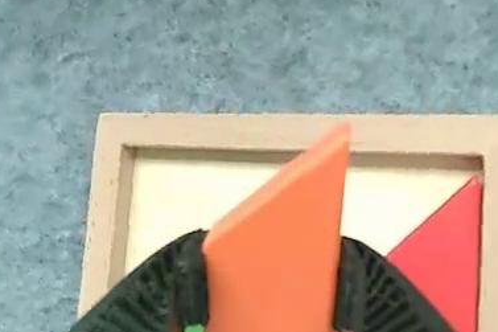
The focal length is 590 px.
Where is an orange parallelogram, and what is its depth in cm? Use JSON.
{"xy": [275, 286], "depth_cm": 11.6}
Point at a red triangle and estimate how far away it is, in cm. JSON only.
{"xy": [443, 251], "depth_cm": 14.4}
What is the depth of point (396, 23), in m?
0.165
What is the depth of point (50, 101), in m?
0.196
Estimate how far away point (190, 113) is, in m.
0.170
